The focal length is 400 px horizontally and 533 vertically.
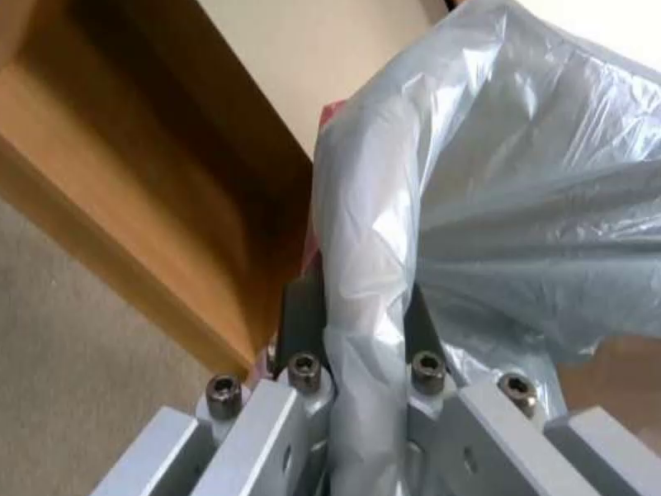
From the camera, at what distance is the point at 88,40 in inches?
18.96

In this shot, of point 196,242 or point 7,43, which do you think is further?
point 196,242

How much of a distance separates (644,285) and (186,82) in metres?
0.620

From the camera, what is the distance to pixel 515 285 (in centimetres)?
15.9

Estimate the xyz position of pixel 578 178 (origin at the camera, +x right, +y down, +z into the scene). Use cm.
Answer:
(8.2, -1.7, 13.9)

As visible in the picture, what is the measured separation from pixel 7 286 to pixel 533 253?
1.428 feet

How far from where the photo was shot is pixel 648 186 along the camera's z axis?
0.140 metres

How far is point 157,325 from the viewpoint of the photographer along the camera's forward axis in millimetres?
487

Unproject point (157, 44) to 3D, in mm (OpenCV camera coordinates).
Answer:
(-260, -229, 594)

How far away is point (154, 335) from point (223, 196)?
0.197 meters

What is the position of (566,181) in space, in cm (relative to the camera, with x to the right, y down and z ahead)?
(7.9, -1.7, 14.0)

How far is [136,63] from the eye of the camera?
0.546 m

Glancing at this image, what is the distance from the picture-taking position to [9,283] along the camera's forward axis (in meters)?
0.365

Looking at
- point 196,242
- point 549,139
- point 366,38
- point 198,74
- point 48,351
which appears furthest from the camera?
point 198,74

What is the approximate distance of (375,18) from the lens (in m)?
0.303

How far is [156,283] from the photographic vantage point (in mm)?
444

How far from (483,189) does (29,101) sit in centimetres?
43.2

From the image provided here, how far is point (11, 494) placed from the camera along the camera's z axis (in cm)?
31.2

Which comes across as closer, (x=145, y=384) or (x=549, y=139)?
(x=549, y=139)

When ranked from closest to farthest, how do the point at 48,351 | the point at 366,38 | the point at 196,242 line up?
the point at 366,38 < the point at 48,351 < the point at 196,242

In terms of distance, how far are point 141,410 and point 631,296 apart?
0.445 meters

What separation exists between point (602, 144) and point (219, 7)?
0.260 metres

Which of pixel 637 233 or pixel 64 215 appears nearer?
pixel 637 233
